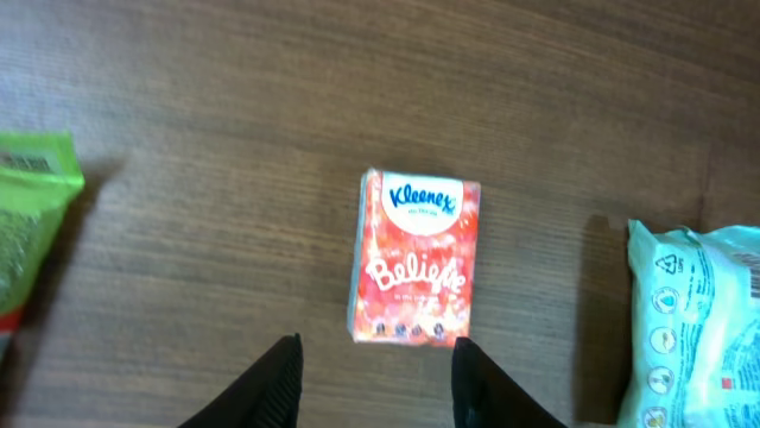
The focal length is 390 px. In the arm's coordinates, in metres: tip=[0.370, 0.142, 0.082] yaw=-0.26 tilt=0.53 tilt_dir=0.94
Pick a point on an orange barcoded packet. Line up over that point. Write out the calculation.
Orange barcoded packet: at (410, 302)
Where the gripper would land: (337, 296)
Offset right in the image ≈ 0.026 m
Offset up in the image ≈ 0.002 m
Image right, in the arm's axes = (cos(yaw), sin(yaw)) = (cos(-0.26), sin(-0.26)) = (0.966, -0.257)
Image up, in the arm's axes = (-sin(yaw), cos(yaw)) = (0.257, 0.966)
Move = offset right × image right + offset up × image up = 0.026 × (0.966, -0.257) + 0.002 × (0.257, 0.966) = (0.026, -0.005) m
Target = tip + move = (0.370, 0.142) + (0.026, -0.005) = (0.396, 0.137) m
Distance to move = √(0.026² + (-0.005)²) = 0.026 m
Lined up to begin with (within 0.02 m)? 0.026 ≥ 0.02, so no
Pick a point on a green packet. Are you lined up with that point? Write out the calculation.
Green packet: at (40, 172)
Where the gripper would land: (337, 296)
Offset right in the image ≈ -0.121 m
Offset up in the image ≈ 0.054 m
Image right, in the arm's axes = (cos(yaw), sin(yaw)) = (cos(-0.26), sin(-0.26)) = (0.966, -0.257)
Image up, in the arm's axes = (-sin(yaw), cos(yaw)) = (0.257, 0.966)
Move = offset right × image right + offset up × image up = -0.121 × (0.966, -0.257) + 0.054 × (0.257, 0.966) = (-0.103, 0.083) m
Target = tip + move = (0.370, 0.142) + (-0.103, 0.083) = (0.267, 0.225) m
Distance to move = √((-0.103)² + 0.083²) = 0.132 m
Lined up (within 0.02 m)? 0.132 ≥ 0.02, so no
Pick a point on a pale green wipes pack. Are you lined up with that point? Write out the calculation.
Pale green wipes pack: at (695, 379)
Where the gripper would land: (337, 296)
Offset right in the image ≈ 0.170 m
Offset up in the image ≈ -0.040 m
Image right, in the arm's axes = (cos(yaw), sin(yaw)) = (cos(-0.26), sin(-0.26)) = (0.966, -0.257)
Image up, in the arm's axes = (-sin(yaw), cos(yaw)) = (0.257, 0.966)
Move = offset right × image right + offset up × image up = 0.170 × (0.966, -0.257) + (-0.040) × (0.257, 0.966) = (0.154, -0.082) m
Target = tip + move = (0.370, 0.142) + (0.154, -0.082) = (0.524, 0.060) m
Distance to move = √(0.154² + (-0.082)²) = 0.174 m
Lined up (within 0.02 m)? 0.174 ≥ 0.02, so no
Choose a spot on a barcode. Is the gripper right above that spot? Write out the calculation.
Barcode: at (751, 259)
Where the gripper would land: (337, 296)
Offset right in the image ≈ 0.209 m
Offset up in the image ≈ 0.017 m
Image right, in the arm's axes = (cos(yaw), sin(yaw)) = (cos(-0.26), sin(-0.26)) = (0.966, -0.257)
Image up, in the arm's axes = (-sin(yaw), cos(yaw)) = (0.257, 0.966)
Move = offset right × image right + offset up × image up = 0.209 × (0.966, -0.257) + 0.017 × (0.257, 0.966) = (0.206, -0.037) m
Target = tip + move = (0.370, 0.142) + (0.206, -0.037) = (0.576, 0.105) m
Distance to move = √(0.206² + (-0.037)²) = 0.209 m
Lined up (within 0.02 m)? 0.209 ≥ 0.02, so no
